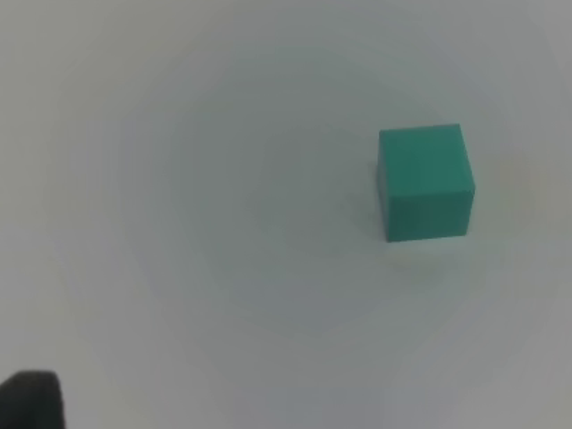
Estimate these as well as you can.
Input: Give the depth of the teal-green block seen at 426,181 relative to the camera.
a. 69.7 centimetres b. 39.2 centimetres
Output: b
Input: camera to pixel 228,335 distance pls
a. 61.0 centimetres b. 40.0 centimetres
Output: b
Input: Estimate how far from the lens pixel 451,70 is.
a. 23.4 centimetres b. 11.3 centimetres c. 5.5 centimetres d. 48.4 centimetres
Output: d
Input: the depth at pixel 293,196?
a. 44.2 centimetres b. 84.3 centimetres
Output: a
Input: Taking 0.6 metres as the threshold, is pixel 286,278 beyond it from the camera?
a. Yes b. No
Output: b
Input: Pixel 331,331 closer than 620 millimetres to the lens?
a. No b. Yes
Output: b
